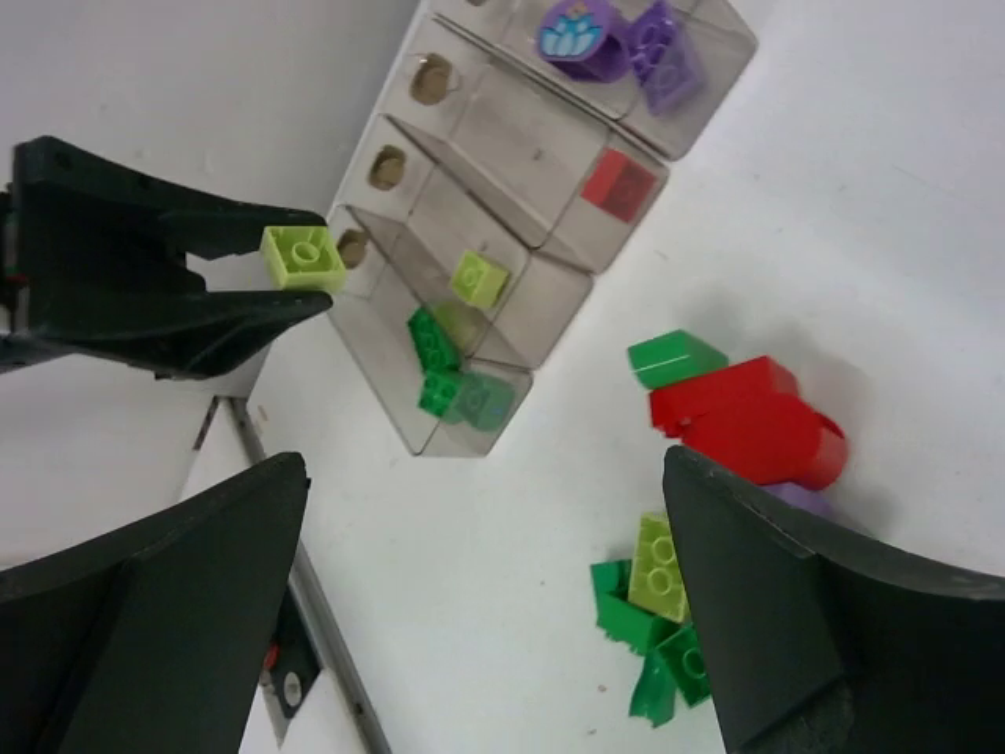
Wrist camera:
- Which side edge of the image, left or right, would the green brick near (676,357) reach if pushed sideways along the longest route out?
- left
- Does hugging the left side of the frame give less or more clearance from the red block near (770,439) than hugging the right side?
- more
